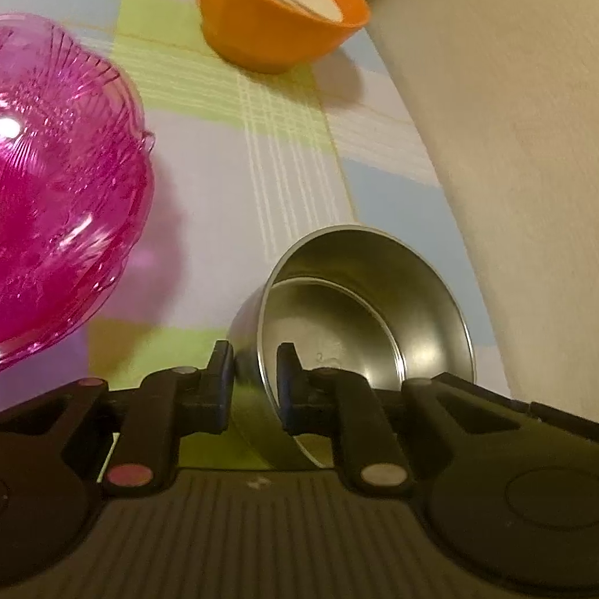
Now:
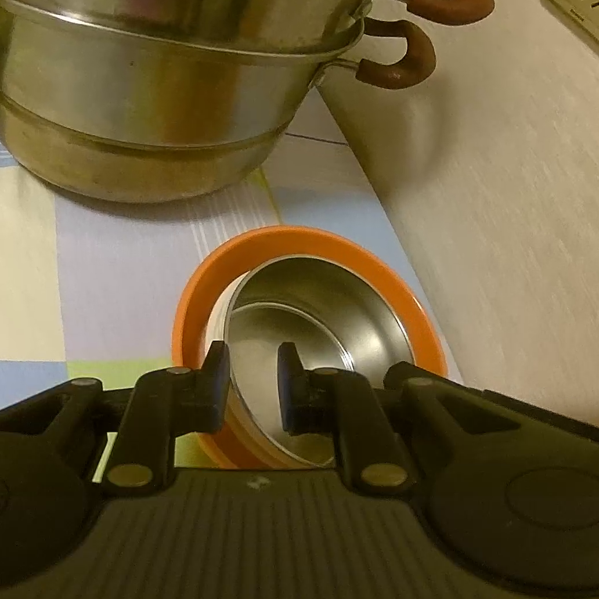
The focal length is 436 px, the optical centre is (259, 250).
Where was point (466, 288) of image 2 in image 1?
[409, 46]
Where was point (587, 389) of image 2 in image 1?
[497, 83]
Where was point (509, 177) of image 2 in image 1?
out of view
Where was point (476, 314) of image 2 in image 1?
[416, 61]
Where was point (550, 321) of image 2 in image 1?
[466, 47]
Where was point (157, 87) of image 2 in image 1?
out of view
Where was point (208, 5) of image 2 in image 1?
out of view
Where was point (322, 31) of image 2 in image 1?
out of view
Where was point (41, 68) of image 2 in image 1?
out of view
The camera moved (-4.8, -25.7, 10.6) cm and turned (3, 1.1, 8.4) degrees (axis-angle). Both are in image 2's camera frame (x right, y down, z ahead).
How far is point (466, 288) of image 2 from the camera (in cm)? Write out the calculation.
Same point in image 1: (409, 46)
Lens distortion: too large to triangulate
Estimated depth ≈ 33.4 cm
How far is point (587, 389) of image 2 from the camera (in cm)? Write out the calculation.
Same point in image 1: (497, 83)
Lens distortion: too large to triangulate
Estimated depth ≈ 22.9 cm
